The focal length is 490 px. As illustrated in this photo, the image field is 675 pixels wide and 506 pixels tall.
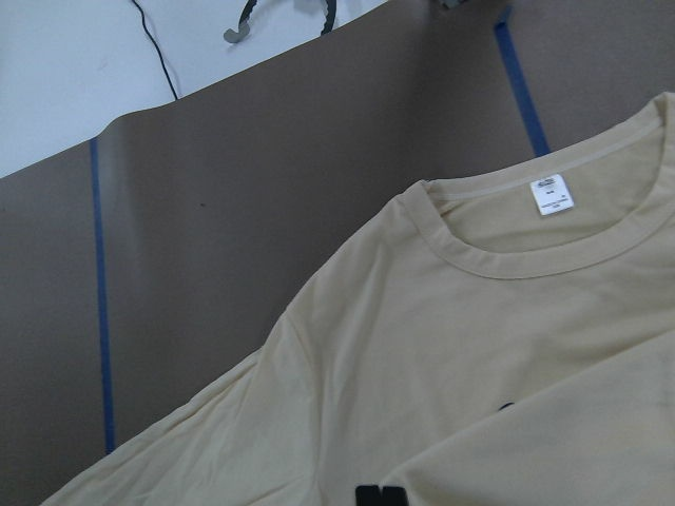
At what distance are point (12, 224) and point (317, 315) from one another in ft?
1.23

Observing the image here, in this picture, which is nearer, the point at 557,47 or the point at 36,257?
the point at 557,47

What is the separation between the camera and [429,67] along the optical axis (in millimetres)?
384

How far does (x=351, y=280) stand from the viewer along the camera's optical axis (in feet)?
1.22

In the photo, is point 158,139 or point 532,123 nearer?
point 532,123

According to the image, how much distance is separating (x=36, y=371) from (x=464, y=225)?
1.379ft

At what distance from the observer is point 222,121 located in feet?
1.47

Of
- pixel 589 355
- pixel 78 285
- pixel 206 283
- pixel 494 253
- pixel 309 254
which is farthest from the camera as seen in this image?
pixel 78 285

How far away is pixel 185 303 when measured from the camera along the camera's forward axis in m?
0.42

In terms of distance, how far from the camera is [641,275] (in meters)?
0.30

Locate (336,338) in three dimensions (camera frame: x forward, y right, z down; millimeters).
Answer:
(366, -1, 66)

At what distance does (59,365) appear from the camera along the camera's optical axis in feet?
1.50

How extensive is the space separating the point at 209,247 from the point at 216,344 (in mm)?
84

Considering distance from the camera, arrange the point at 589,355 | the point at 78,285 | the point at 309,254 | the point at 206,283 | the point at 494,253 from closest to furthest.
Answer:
the point at 589,355
the point at 494,253
the point at 309,254
the point at 206,283
the point at 78,285

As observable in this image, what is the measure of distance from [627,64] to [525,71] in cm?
6.5

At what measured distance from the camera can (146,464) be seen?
15.65 inches

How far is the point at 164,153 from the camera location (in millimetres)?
466

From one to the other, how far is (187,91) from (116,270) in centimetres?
26.8

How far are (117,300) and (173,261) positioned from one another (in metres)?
0.07

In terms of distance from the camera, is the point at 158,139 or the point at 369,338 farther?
the point at 158,139

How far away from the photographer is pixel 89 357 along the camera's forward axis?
0.45 meters

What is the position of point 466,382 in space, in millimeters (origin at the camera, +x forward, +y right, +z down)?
(320, 84, 86)

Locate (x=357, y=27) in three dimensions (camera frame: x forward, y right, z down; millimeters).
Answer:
(415, 15, -191)
